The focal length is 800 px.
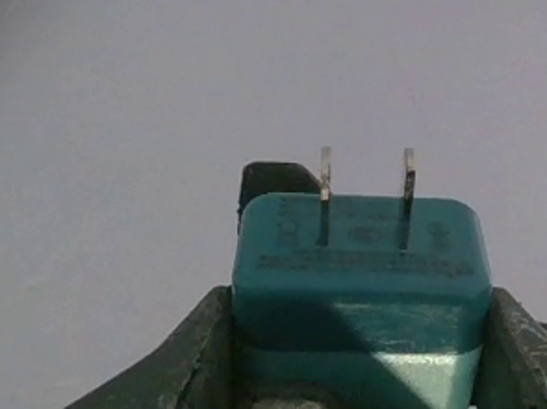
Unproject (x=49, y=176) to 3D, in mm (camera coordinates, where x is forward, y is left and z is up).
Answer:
(804, 213, 27)

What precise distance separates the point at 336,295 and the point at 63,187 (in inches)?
28.13

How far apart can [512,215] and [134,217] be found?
0.392 metres

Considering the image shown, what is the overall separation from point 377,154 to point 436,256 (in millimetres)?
710

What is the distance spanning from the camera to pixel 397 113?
832 millimetres

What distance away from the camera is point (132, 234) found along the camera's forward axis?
31.72 inches

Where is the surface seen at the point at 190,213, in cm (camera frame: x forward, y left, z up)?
(81.0, 8.0, -0.9)

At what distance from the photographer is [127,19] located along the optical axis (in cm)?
81.9

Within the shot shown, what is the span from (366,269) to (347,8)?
0.747 metres

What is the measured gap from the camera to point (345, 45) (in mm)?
833

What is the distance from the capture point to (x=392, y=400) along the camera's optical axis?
132 millimetres

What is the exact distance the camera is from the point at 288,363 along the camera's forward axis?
0.422 ft

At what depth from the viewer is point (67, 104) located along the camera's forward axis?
81.0cm

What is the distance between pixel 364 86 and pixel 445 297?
728 mm

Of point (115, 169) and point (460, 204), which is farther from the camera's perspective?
point (115, 169)

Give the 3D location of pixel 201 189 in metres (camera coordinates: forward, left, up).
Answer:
(0.813, 0.069, 0.015)

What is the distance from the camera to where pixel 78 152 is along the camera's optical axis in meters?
0.808

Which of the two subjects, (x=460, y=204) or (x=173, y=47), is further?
(x=173, y=47)

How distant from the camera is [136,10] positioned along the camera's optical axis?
82.1cm
